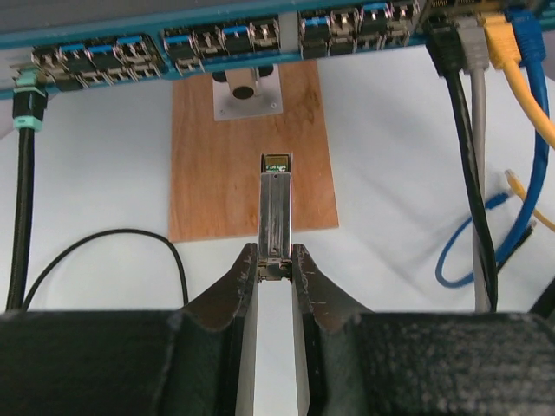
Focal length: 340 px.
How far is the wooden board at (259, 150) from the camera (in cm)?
46.6
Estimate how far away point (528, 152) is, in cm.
44.9
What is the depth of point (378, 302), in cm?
41.3
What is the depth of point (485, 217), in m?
0.179
